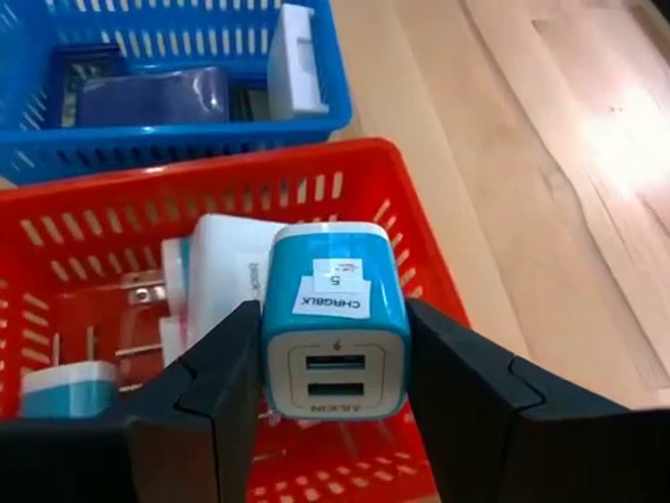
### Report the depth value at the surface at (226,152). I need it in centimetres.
17.1cm.

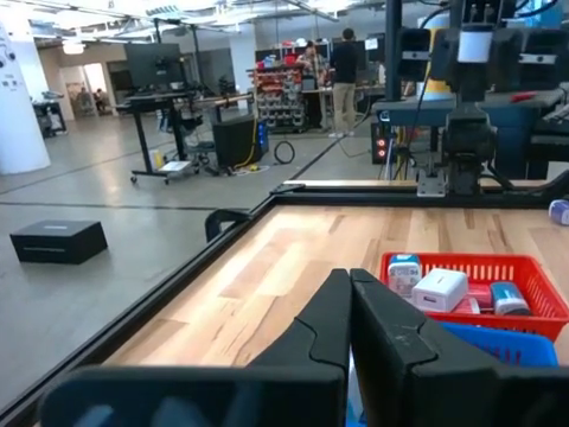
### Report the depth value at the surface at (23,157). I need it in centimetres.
471.0cm.

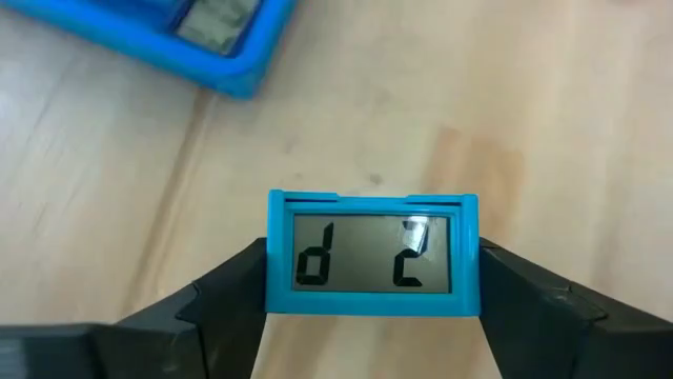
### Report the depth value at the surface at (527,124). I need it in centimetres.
15.4cm.

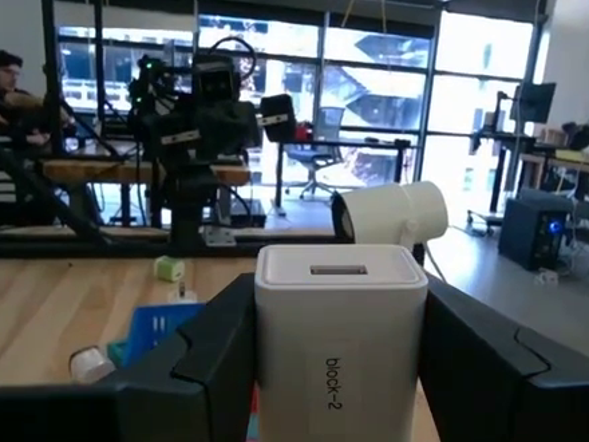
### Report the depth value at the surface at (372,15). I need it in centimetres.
414.4cm.

